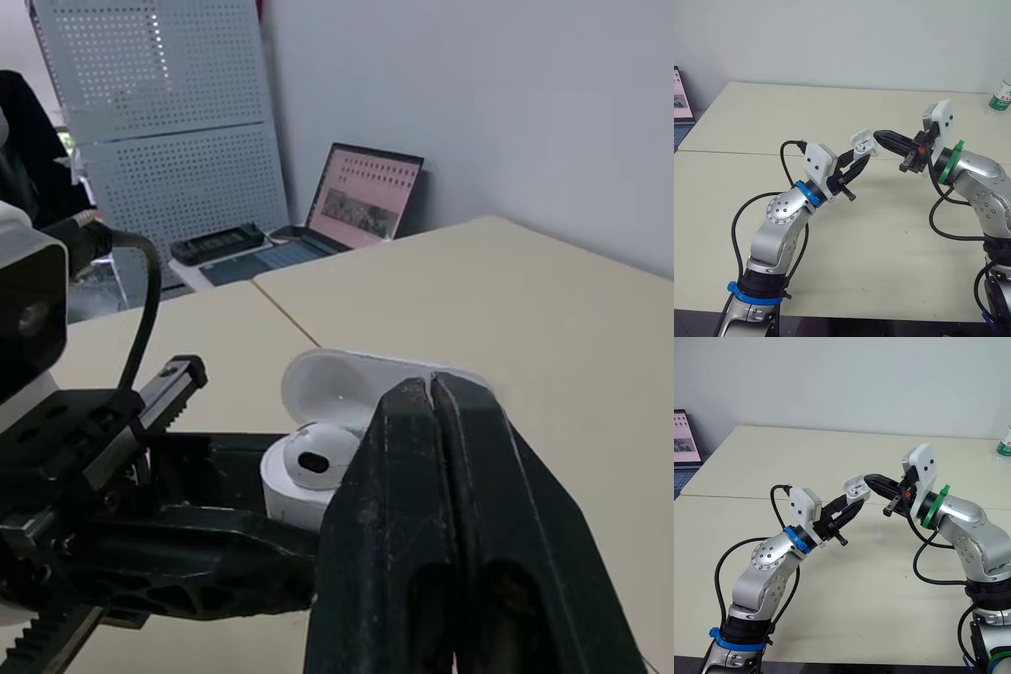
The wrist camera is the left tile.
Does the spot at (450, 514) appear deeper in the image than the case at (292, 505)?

No

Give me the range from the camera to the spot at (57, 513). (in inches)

Approximately 4.9 in

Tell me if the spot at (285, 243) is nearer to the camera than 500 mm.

No

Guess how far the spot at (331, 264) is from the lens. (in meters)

Approximately 0.731 m

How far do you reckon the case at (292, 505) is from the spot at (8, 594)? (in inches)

Approximately 2.8 in

